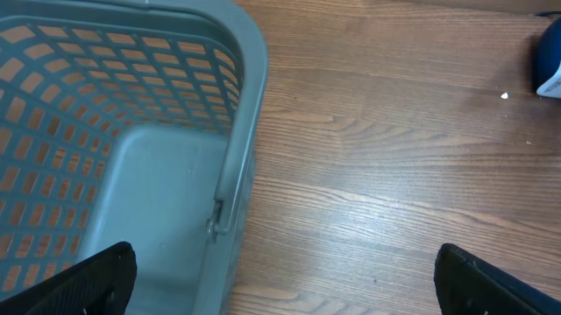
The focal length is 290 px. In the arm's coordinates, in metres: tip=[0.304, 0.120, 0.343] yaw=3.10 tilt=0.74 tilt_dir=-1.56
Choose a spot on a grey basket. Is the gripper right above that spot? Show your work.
Grey basket: at (133, 75)
Going straight down, the gripper lands at: (291, 244)
Error right in the image ~ -0.177 m
Error up in the image ~ 0.182 m
Image right, in the arm's axes = (cos(yaw), sin(yaw)) = (cos(3.10), sin(3.10)) = (-0.999, 0.042)
Image up, in the arm's axes = (-sin(yaw), cos(yaw)) = (-0.042, -0.999)
Move = error right * image right + error up * image up = -0.177 * (-0.999, 0.042) + 0.182 * (-0.042, -0.999) = (0.169, -0.189) m
New position = tip + move = (0.304, 0.120) + (0.169, -0.189) = (0.473, -0.069) m
Distance to move = sqrt(0.169**2 + (-0.189)**2) = 0.254 m
Lined up (within 0.02 m)? 0.254 >= 0.02, so no
